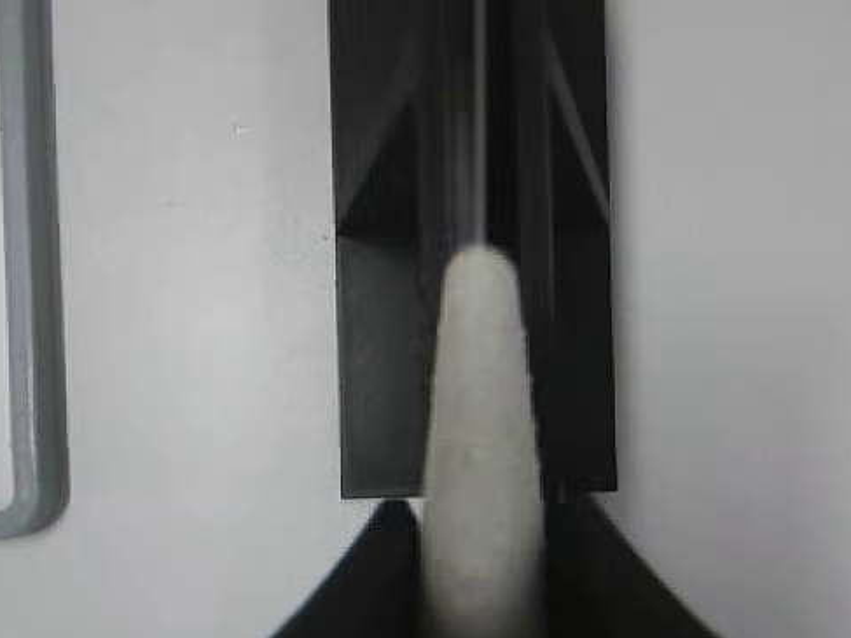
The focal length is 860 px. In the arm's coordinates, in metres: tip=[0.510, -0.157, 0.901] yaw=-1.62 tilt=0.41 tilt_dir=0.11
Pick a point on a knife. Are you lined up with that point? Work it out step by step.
Knife: pixel (479, 439)
Where the gripper would land: (487, 566)
Offset right in the picture ≈ 0.000 m
Offset up in the picture ≈ 0.019 m
Picture right, in the arm's axes = (cos(yaw), sin(yaw)) = (cos(-1.62), sin(-1.62)) = (-0.049, -0.999)
Picture up, in the arm's axes = (-sin(yaw), cos(yaw)) = (0.999, -0.049)
Move = offset right × picture right + offset up × picture up = 0.000 × (-0.049, -0.999) + 0.019 × (0.999, -0.049) = (0.019, -0.001) m
Target = tip + move = (0.510, -0.157) + (0.019, -0.001) = (0.529, -0.158) m
Distance to move = √(0.019² + (-0.001)²) = 0.019 m
Lined up (within 0.02 m)? 0.019 < 0.02, so yes
